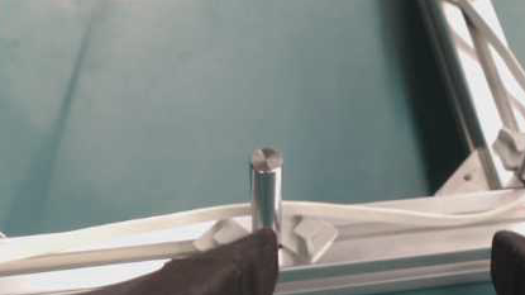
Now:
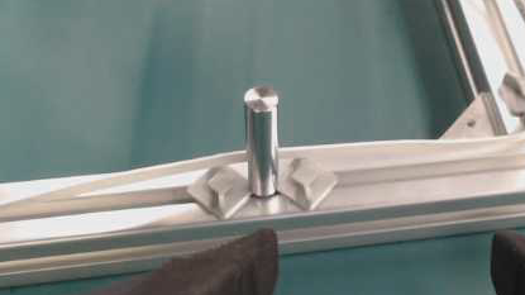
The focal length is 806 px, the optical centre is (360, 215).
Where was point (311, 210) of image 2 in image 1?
[313, 263]
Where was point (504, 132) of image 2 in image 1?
[499, 186]
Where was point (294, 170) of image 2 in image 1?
[296, 224]
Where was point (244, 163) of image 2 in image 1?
[249, 217]
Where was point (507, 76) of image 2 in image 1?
[502, 132]
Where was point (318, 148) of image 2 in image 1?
[320, 203]
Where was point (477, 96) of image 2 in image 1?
[473, 151]
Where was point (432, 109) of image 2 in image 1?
[431, 164]
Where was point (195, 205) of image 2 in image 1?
hidden
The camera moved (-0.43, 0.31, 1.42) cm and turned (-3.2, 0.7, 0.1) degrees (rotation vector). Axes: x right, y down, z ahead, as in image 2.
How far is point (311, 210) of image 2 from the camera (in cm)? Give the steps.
In image 1: (313, 263)
Lens distortion: small
With the camera's turn undone = (313, 263) rotated by (3.2, -0.7, -0.1) degrees = (303, 218)
Disparity in x = 303 − 311 = -8 px, too small to triangulate
Depth by eye ≈ 31.7 cm
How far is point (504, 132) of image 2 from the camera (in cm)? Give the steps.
In image 1: (499, 186)
Lens distortion: small
With the camera's turn undone = (499, 186) rotated by (3.2, -0.7, -0.1) degrees = (489, 141)
Disparity in x = 489 − 504 = -15 px
Pixels from centre = 489 − 360 = 129 px
Depth = (focal length × move right − pixels from centre × move ahead) ÷ disparity = (806 × (-0.43) − 129 × 1.42) ÷ (-15) = (-346.58 − 183.18) ÷ (-15) = -529.76 ÷ (-15) = 35.3 cm
